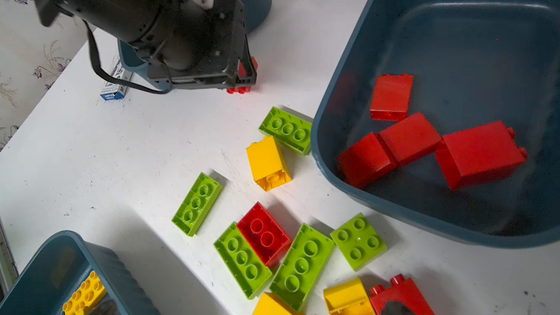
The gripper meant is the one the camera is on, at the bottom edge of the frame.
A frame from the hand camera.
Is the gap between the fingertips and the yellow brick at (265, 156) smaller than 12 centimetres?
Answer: no
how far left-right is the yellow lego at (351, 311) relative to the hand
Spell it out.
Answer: eight centimetres right
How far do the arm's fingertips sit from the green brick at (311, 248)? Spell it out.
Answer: sixteen centimetres
